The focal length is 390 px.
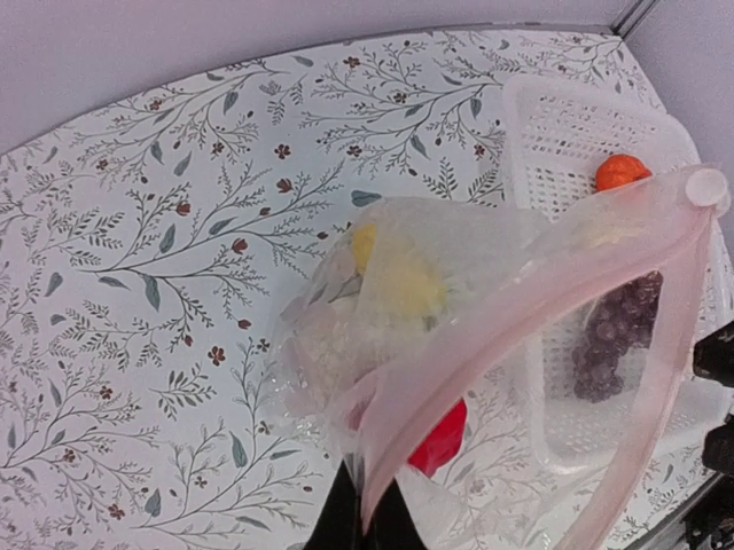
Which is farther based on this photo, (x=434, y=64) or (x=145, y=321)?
(x=434, y=64)

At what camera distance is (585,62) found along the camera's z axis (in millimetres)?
466

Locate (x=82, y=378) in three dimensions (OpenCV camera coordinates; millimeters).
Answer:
(-284, 110, 315)

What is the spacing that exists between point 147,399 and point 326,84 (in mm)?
382

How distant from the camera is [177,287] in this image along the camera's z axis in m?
0.345

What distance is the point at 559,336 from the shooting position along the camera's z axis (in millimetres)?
364

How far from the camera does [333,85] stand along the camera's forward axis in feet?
1.341

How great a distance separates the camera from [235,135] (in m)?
0.385

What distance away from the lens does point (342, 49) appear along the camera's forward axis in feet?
1.385

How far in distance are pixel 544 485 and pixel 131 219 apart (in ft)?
1.667

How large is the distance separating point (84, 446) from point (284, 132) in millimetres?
392

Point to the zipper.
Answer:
[515, 321]

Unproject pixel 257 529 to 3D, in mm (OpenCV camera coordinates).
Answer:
(-99, 243, 301)

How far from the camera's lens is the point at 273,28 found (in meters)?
0.391

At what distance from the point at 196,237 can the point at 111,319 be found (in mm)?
121

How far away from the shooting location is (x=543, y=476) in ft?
1.098

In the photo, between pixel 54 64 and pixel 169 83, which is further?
pixel 169 83

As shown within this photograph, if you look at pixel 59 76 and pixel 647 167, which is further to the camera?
pixel 647 167
